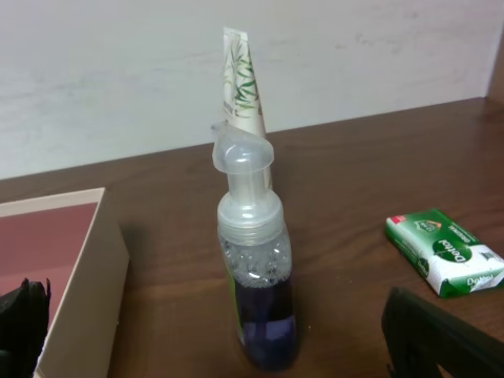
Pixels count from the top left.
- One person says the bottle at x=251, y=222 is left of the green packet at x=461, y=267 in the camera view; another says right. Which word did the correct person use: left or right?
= left
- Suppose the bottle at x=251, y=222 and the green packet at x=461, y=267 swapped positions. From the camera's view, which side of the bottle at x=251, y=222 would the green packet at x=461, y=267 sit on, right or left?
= left
